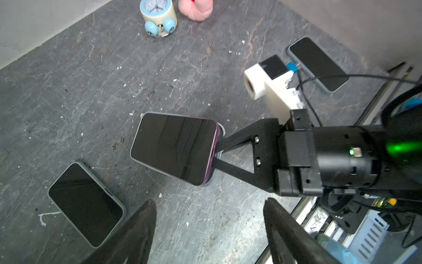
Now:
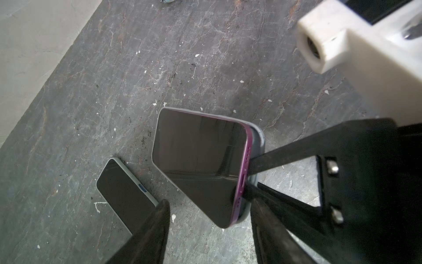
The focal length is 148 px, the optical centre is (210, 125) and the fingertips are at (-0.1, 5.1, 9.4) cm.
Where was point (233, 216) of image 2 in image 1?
[205, 177]
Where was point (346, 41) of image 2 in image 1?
[263, 85]
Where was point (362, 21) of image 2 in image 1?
[269, 78]
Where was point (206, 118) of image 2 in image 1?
[190, 120]
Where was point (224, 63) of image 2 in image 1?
[197, 90]
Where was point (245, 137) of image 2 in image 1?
[215, 127]
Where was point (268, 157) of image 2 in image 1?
[227, 139]
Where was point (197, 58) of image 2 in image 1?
[175, 82]
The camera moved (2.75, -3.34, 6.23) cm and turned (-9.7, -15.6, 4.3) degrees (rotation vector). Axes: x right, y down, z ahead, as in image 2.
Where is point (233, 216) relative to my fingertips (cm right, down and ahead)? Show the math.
In image 1: (205, 177)
Lens distortion: small
Corrected for the turn = (205, 177) rotated by (9.7, 15.6, -4.3) degrees = (248, 150)
Shift in y = 150 - 216 = -66 px
Pixels from centre = 150 - 125 = 25 px
Depth = (focal length · move down - pixels from centre · move ahead) / shift = (148 · (-3.34) - 25 · 6.23) / (-66) = (-494.32 - 155.75) / (-66) = -650.07 / (-66) = 9.8 cm
Right of the camera ≈ 1.5 cm
Down from the camera ≈ 5.7 cm
From the fingertips = (right, down, depth) - fingertips = (1.5, 5.7, 9.8) - (-0.1, 5.1, 9.4) = (1.6, 0.6, 0.4) cm
Between the fingers? yes
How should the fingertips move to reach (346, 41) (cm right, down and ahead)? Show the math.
In image 1: (263, 85)
Lens distortion: small
Corrected for the turn = (263, 85) rotated by (9.7, 15.6, -4.3) degrees = (316, 41)
Shift in x = 316 - 346 = -30 px
Pixels from centre = 316 - 210 = 106 px
Depth = (focal length · move right - pixels from centre · move ahead) / shift = (148 · 2.75 - 106 · 6.23) / (-30) = (407 - 660.38) / (-30) = -253.38 / (-30) = 8.4 cm
Right of the camera ≈ 7.8 cm
Down from the camera ≈ -4.5 cm
From the fingertips = (right, down, depth) - fingertips = (7.8, -4.5, 8.4) - (-0.1, 5.1, 9.4) = (7.9, -9.6, -1.0) cm
Between the fingers? no
